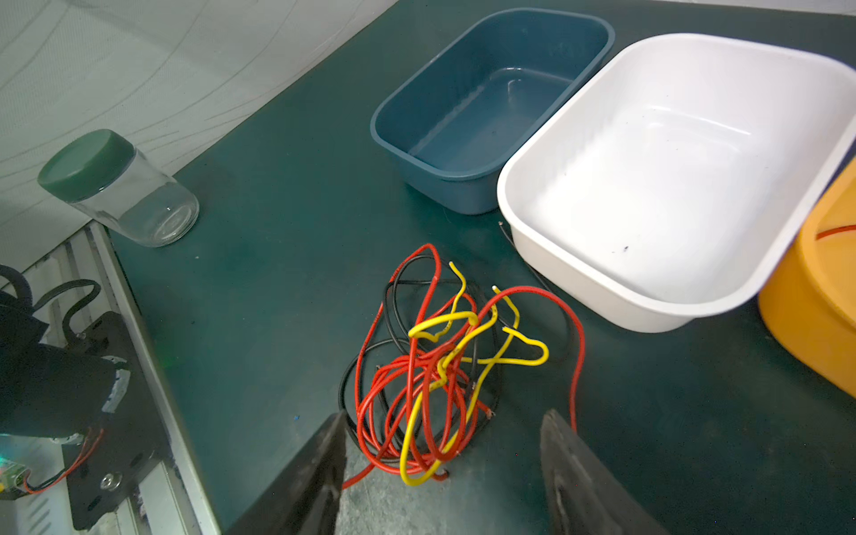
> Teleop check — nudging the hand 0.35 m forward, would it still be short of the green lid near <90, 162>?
no
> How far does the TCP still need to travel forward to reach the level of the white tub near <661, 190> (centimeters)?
about 19.7 cm
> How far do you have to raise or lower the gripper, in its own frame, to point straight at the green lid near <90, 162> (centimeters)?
up 3.2 cm
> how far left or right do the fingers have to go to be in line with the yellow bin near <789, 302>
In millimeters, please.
right 197 mm
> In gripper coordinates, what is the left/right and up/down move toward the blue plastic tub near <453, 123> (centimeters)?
right 1.8 cm; up 5.8 cm
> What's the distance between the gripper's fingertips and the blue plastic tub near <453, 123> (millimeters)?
about 349 mm
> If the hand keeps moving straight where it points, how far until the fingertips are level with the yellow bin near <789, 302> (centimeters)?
about 7.7 cm
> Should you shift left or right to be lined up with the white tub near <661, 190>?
right
